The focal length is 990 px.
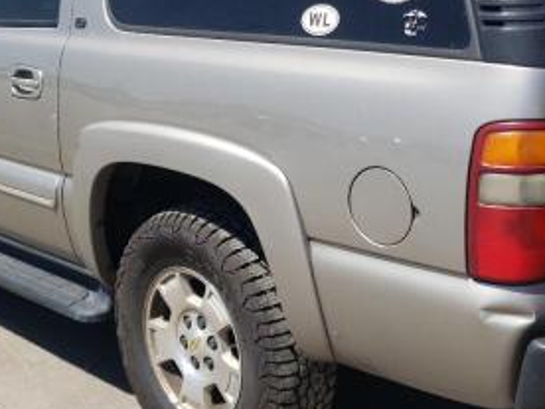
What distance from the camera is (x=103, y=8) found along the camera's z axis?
331 centimetres

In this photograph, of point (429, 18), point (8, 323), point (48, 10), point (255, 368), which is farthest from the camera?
point (8, 323)

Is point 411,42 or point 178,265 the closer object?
point 411,42

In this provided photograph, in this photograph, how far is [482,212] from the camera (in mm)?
2289

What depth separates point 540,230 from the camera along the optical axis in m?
2.29

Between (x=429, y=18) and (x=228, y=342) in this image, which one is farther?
(x=228, y=342)

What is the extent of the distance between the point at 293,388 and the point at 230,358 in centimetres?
28

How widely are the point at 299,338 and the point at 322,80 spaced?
0.73 metres

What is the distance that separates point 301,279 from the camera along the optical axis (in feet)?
8.80

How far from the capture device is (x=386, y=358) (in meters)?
2.59

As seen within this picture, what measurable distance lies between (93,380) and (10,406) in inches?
12.8

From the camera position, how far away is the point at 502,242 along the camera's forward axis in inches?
90.2

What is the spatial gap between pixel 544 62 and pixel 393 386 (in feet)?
6.07

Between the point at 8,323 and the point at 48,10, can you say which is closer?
the point at 48,10

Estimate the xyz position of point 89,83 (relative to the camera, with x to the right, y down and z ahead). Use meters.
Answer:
(-0.60, -0.40, 3.27)

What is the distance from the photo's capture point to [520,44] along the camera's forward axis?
225cm

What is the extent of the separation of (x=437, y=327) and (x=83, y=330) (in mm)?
2309

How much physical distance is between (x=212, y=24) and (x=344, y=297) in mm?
942

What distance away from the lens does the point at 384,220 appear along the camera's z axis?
246 centimetres

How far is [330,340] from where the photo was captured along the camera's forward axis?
270cm

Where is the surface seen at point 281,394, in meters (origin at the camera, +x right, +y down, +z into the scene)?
(0.03, 0.53, 2.86)

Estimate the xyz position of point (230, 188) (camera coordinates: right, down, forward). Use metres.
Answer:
(-0.12, -0.05, 2.81)

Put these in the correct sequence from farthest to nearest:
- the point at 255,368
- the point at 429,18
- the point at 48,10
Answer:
the point at 48,10 → the point at 255,368 → the point at 429,18
